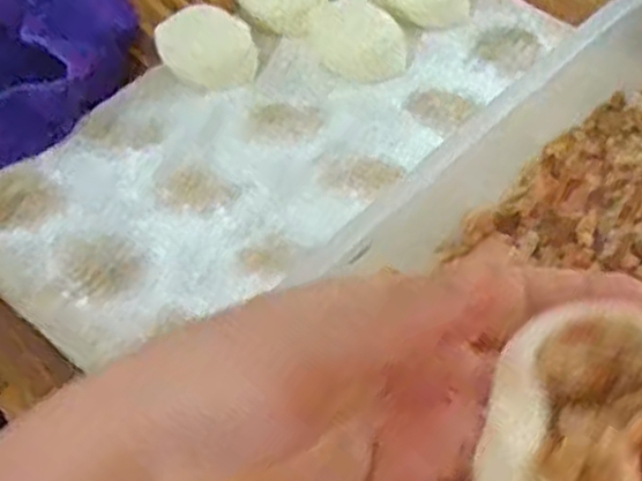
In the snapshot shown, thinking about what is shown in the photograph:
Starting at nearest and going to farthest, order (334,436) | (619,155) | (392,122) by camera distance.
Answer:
(334,436), (619,155), (392,122)

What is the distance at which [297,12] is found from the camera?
2.000 feet

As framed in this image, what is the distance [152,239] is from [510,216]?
21.9cm

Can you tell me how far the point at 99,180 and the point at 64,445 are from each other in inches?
13.27

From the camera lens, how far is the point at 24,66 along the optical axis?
0.57 m

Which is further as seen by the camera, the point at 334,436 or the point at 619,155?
the point at 619,155

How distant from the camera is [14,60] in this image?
1.878ft

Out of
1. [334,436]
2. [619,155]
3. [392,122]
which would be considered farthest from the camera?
[392,122]

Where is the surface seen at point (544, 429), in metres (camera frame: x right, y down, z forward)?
(0.051, 0.043, 0.185)

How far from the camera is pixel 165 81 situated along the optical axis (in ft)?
1.96

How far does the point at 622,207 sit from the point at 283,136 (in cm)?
24.1

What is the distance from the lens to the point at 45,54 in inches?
22.87

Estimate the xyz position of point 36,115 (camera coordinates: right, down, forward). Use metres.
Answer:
(-0.183, -0.079, 0.576)

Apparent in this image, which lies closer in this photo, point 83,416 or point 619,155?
point 83,416

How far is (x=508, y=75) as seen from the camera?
1.919ft

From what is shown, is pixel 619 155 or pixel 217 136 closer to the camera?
pixel 619 155

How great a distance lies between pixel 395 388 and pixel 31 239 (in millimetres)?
347

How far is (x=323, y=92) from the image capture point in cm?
58.1

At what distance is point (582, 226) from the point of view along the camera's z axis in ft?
1.31

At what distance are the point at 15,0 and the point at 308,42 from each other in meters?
0.20

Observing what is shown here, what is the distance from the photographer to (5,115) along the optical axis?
22.39 inches

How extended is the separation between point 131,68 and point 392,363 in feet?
1.46

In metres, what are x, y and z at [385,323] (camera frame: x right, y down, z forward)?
(0.018, 0.023, 0.228)
